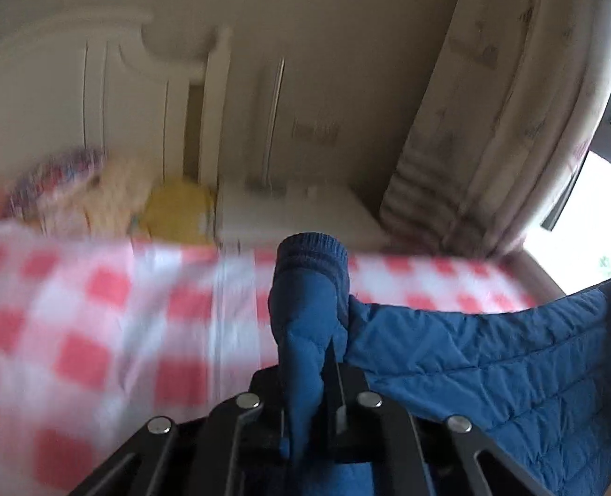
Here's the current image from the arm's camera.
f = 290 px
The camera is separated from the spot at (321, 34) by 83.8 cm.
The camera is separated from the spot at (82, 271) by 29.0 cm.
The camera is separated from the spot at (303, 166) by 112.2 cm.
The camera is separated from the spot at (309, 418) by 7.7 cm.
The camera is separated from the spot at (405, 58) by 92.4 cm.
The camera is separated from the spot at (140, 85) by 76.7 cm.
The spot at (275, 448) sits 6.0 cm from the camera.
